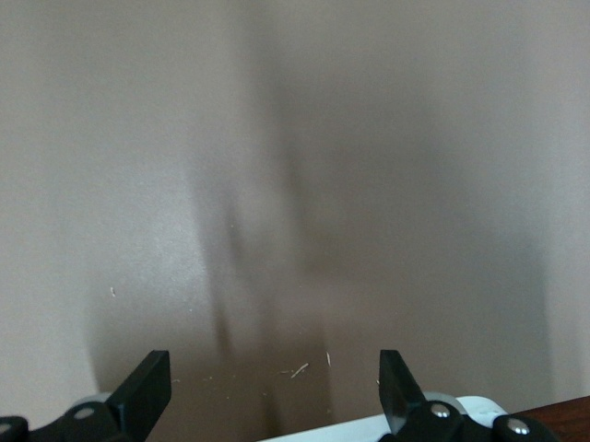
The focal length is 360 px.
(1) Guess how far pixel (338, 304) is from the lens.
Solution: 275mm
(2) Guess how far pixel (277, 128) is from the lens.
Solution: 258mm
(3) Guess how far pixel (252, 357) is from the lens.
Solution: 271mm
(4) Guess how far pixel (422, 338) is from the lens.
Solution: 285mm
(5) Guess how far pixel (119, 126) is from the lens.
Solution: 245mm
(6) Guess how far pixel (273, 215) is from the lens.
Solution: 263mm
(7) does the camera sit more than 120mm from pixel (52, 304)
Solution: Yes
